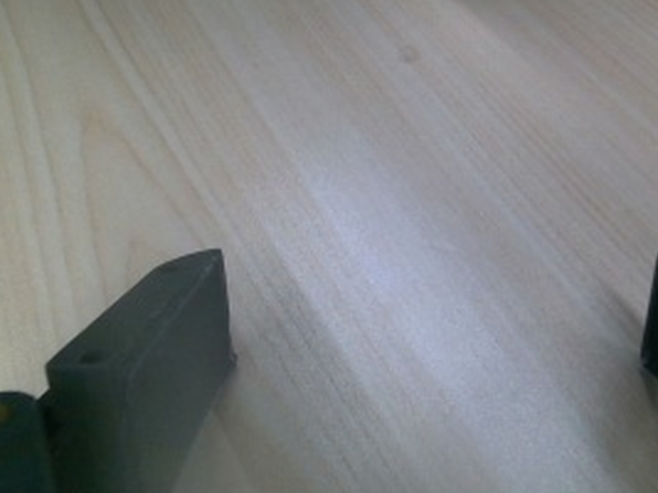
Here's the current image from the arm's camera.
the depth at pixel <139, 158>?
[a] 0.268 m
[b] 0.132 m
b
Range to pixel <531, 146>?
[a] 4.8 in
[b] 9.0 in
a
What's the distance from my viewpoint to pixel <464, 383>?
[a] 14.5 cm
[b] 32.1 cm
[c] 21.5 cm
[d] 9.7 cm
d
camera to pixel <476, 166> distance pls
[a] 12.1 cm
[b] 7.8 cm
a
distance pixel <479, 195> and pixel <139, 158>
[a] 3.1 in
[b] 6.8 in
a
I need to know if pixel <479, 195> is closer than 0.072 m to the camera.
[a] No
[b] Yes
a
